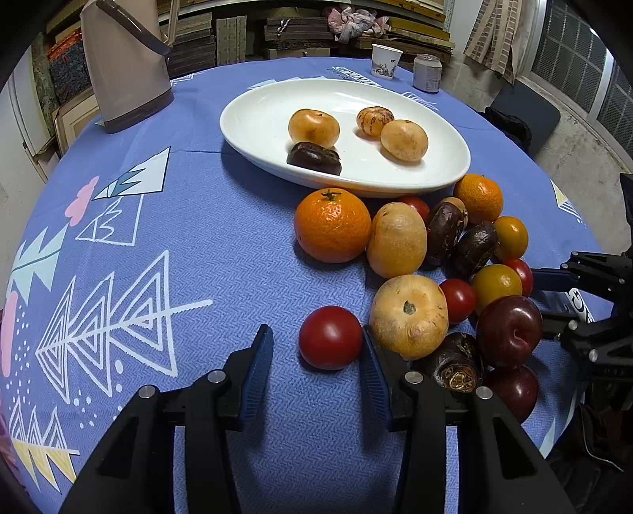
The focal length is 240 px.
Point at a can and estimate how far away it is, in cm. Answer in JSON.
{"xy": [423, 74], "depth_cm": 36.7}
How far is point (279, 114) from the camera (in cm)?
24.3
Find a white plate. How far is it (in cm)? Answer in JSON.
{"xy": [253, 123], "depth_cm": 22.2}
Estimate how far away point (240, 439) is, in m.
0.095
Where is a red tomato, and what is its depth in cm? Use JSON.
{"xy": [330, 334], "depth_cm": 10.3}
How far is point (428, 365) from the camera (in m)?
0.106
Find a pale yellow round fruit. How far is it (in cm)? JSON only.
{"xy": [410, 313], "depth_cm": 10.8}
